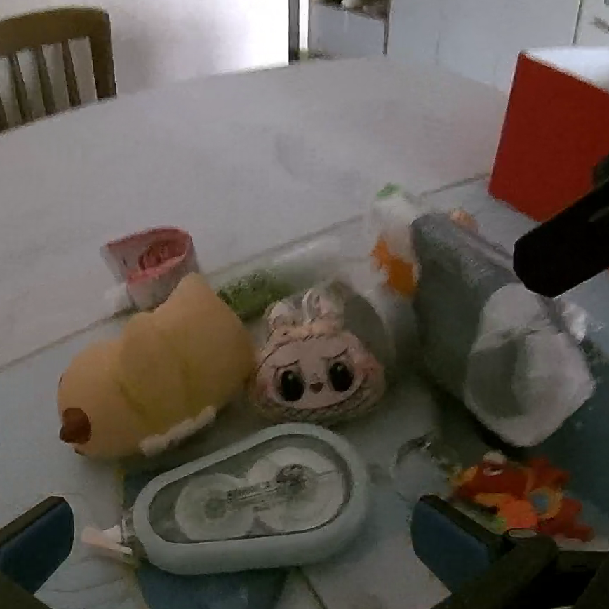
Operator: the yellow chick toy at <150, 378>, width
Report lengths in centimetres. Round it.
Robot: ~4 cm
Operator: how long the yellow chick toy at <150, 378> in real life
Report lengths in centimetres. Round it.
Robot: ~7 cm
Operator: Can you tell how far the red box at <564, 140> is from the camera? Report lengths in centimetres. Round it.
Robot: ~26 cm
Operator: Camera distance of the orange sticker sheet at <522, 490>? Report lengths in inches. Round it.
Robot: ~7 in
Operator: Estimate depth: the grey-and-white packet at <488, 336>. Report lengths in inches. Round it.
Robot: ~6 in
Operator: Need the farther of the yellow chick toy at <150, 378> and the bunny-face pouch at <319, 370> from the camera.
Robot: The bunny-face pouch
